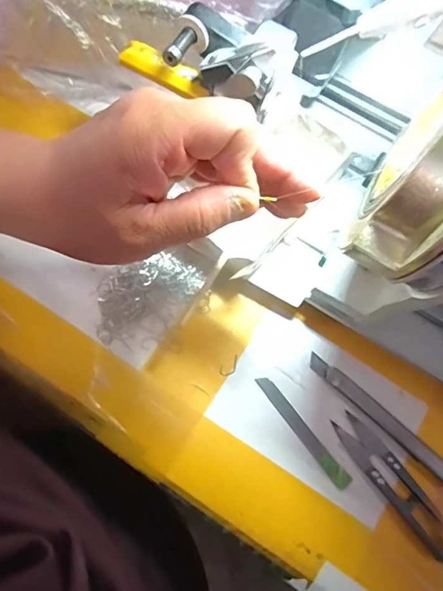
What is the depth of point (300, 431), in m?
0.29
